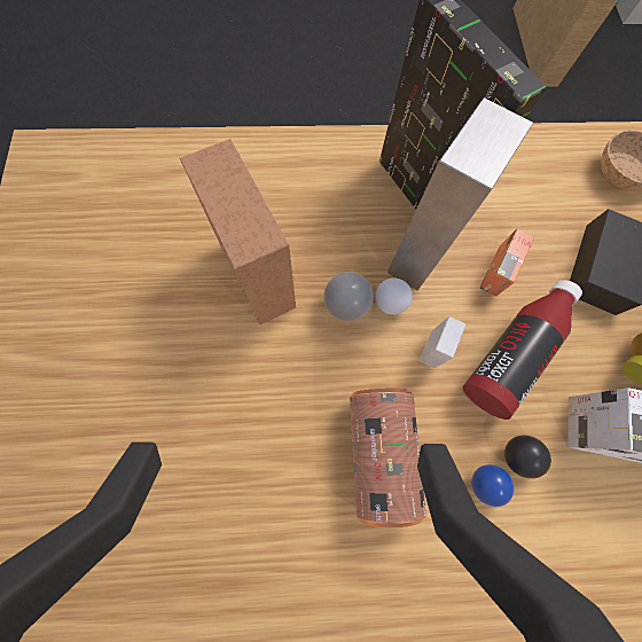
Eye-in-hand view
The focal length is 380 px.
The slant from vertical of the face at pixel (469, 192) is 0°.
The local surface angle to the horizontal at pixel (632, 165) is 0°.
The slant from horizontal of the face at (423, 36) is 90°.
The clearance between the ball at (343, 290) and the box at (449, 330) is 7.8 cm.
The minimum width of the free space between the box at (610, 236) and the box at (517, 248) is 7.3 cm.
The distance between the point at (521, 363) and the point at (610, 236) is 21.3 cm.
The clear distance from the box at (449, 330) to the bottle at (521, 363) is 3.2 cm.
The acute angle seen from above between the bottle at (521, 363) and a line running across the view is 49°.
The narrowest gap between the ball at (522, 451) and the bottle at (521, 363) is 2.0 cm.
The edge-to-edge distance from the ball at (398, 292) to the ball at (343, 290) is 0.5 cm.
